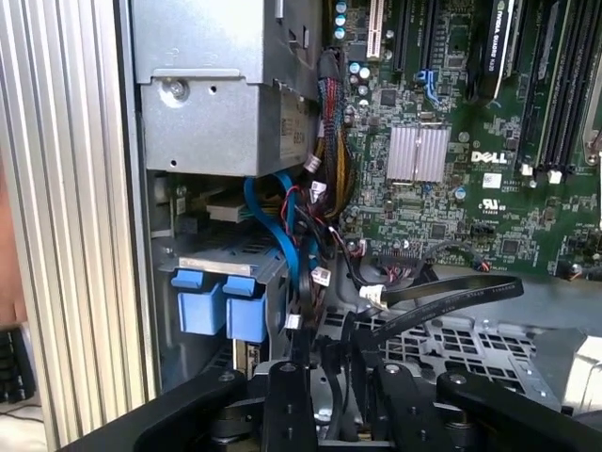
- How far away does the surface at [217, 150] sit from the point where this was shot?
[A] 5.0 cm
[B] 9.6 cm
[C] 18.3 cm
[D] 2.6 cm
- [C]
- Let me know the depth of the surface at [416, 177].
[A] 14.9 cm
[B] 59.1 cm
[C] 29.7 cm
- [C]
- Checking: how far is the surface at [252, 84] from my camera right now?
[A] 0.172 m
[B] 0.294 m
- [A]
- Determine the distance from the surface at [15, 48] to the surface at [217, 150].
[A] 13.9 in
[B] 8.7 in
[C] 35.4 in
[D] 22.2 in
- [A]
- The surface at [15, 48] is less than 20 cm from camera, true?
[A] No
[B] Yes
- [A]
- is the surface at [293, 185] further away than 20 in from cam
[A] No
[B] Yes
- [A]
